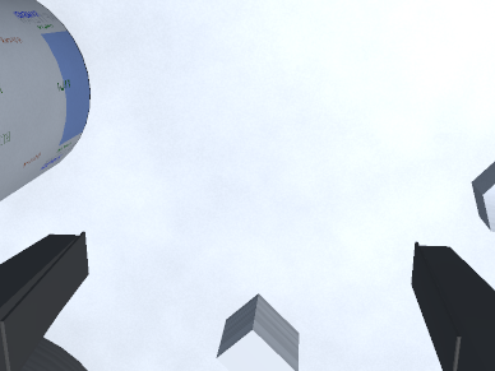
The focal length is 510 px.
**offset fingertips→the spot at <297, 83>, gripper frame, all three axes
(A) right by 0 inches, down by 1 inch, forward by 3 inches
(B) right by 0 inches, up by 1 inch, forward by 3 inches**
(B) right by 0 inches, up by 1 inch, forward by 3 inches

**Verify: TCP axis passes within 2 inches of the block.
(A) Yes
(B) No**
(B) No

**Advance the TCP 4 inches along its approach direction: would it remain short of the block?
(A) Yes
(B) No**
(B) No

